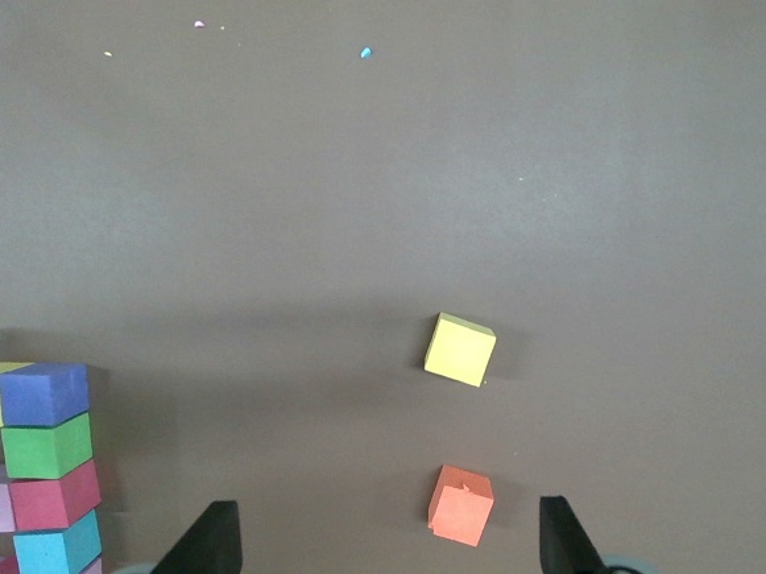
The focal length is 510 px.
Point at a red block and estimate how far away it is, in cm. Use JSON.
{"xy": [462, 504], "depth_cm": 57.3}
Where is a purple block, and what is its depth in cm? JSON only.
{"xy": [42, 395], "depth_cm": 55.9}
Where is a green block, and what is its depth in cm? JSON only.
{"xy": [40, 451], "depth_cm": 56.7}
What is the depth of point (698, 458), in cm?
62.0
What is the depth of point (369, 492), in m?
0.64
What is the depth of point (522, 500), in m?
0.63
